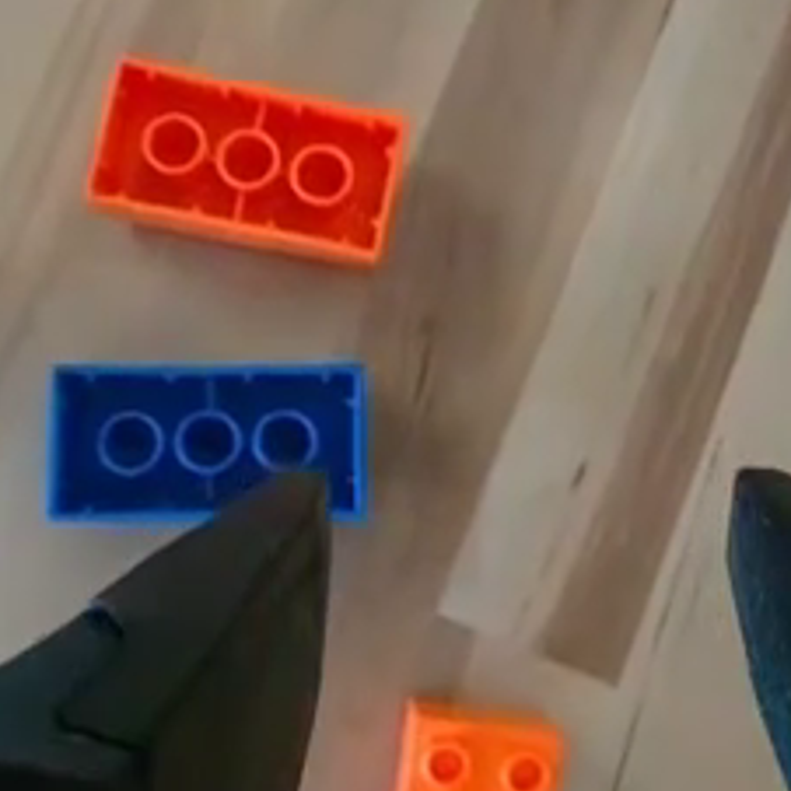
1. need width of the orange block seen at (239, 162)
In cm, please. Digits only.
3.5
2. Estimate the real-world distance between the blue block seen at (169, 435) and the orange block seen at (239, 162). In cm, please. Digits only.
6.1
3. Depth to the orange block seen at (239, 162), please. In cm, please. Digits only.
24.8
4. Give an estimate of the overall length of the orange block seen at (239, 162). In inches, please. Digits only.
2.5
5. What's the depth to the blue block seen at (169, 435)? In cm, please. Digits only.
23.6
